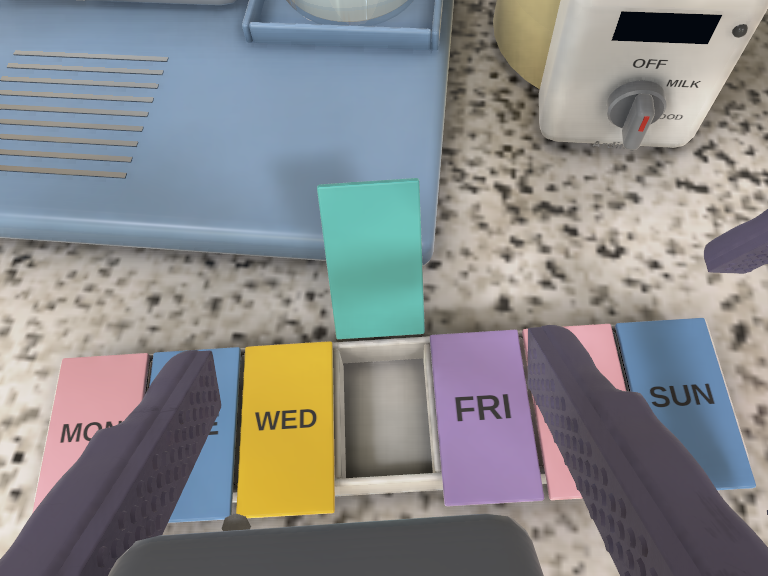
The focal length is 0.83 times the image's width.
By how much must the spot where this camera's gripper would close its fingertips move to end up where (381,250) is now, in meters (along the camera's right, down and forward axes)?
(0.002, -0.035, 0.076)

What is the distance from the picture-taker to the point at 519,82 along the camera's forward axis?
0.368 m

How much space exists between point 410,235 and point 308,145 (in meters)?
0.108

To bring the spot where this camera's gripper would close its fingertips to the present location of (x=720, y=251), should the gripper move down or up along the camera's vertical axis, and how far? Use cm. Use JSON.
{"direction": "up", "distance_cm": 3.4}

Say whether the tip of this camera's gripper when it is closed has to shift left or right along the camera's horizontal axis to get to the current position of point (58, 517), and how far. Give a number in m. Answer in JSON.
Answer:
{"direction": "left", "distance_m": 0.049}

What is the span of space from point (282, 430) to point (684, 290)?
0.647 feet

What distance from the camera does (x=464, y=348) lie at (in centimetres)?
26.4

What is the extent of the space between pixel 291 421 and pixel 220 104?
0.179 m

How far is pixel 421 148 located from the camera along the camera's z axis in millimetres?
318

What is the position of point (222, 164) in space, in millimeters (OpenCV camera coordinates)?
(-81, -62, 319)

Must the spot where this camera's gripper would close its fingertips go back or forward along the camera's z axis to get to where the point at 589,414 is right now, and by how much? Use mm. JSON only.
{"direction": "back", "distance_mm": 46}

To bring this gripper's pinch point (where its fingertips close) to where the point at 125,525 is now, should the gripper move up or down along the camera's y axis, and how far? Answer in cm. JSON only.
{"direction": "down", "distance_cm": 1.8}

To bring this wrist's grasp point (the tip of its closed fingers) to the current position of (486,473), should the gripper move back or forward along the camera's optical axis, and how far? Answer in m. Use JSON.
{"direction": "forward", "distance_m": 0.074}

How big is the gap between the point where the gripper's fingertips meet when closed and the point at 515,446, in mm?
103

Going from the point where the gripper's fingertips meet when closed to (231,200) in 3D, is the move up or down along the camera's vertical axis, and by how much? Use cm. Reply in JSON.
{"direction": "up", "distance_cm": 6.3}

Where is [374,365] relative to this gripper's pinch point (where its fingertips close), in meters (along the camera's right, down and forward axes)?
(-0.001, 0.014, 0.120)

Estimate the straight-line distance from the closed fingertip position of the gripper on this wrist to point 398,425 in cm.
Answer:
11.4

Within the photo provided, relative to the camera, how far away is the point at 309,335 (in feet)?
0.985

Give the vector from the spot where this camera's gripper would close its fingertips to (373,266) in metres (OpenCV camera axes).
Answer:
(-0.001, -0.029, 0.080)

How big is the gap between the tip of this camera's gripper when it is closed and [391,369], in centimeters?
12.0
